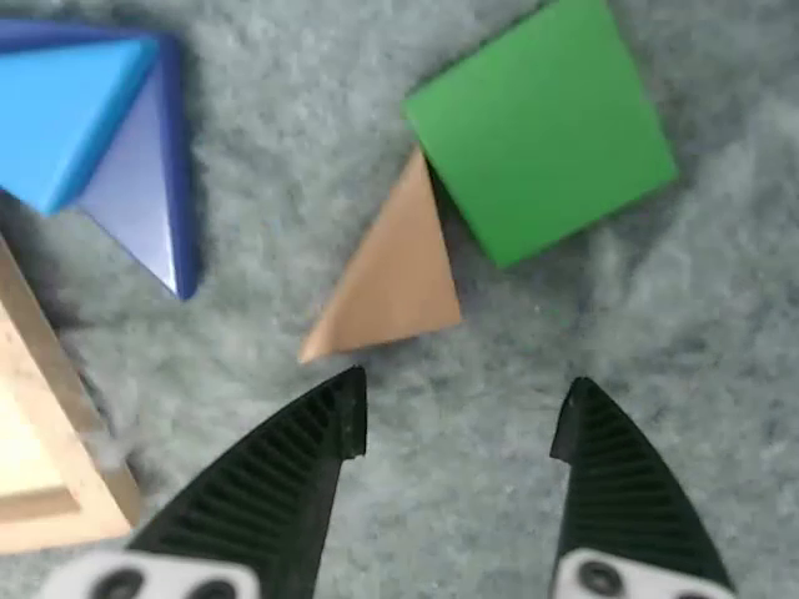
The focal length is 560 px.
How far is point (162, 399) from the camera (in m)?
0.130
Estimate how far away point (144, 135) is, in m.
0.098
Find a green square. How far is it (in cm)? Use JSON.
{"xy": [543, 124], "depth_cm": 9.7}
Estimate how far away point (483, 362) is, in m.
0.124
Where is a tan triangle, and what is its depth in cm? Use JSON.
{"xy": [386, 282], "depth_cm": 11.1}
